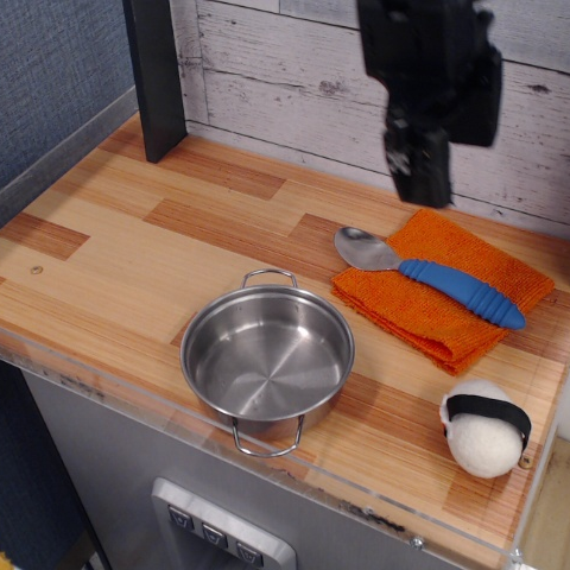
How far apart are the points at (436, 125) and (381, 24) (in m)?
0.053
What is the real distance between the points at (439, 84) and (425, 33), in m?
0.024
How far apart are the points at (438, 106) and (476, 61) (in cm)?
4.0
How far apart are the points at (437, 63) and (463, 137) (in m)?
0.081
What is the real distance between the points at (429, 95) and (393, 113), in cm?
2.0
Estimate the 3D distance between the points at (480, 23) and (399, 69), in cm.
5.8
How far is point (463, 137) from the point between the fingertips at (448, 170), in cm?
2.8
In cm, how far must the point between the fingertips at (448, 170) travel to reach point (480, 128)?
3.0
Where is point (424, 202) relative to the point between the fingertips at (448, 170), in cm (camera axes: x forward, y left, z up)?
-2.0, 1.7, -2.0
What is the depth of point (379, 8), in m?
0.327
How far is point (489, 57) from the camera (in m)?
0.369
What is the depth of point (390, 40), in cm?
33.5
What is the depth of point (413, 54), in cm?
33.3
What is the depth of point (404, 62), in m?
0.339
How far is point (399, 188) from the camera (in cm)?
36.4
